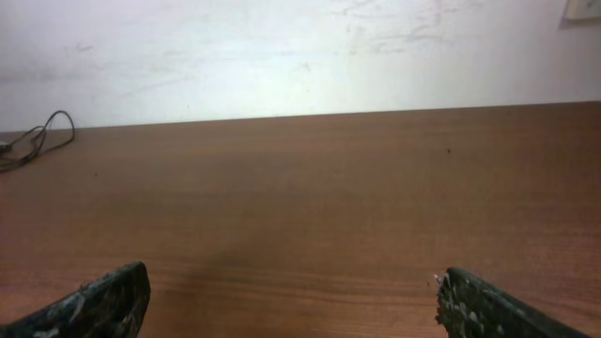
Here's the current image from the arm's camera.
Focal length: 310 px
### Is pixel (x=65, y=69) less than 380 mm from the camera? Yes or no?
No

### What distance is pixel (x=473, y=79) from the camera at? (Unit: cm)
Close to 55.3 cm.

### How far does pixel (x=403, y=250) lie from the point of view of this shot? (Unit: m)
That's 0.310 m.

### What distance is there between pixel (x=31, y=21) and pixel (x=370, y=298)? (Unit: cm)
My estimate is 79.5 cm.

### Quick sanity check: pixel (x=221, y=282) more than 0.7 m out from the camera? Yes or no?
No

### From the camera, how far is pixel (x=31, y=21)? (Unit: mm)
Around 603 mm.

